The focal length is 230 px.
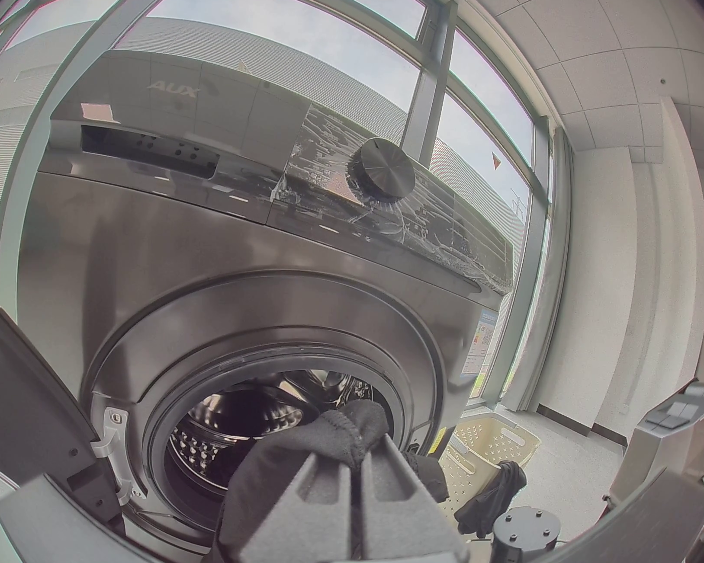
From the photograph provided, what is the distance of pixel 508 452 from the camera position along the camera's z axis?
2.013ft

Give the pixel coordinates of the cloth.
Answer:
[316, 443]

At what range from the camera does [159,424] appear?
13.9cm

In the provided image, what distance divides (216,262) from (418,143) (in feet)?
3.390

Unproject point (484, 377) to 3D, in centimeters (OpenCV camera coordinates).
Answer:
(112.4, 79.6, 163.5)

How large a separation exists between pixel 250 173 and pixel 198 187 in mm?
39

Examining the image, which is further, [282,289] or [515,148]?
[515,148]

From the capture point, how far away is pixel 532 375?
5.039 ft

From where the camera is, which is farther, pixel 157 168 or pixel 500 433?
pixel 500 433

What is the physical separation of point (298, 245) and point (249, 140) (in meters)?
0.092

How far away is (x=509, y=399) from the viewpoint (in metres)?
1.565

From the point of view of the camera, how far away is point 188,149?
12.6 cm

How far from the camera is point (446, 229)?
23.4cm

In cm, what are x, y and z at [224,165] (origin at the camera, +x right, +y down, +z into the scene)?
(-9.0, -8.4, 13.9)

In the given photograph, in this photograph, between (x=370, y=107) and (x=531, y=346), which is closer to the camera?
(x=370, y=107)

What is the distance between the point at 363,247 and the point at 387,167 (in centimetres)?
7.3

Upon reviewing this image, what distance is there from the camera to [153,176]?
122 mm

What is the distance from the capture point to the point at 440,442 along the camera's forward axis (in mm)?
320
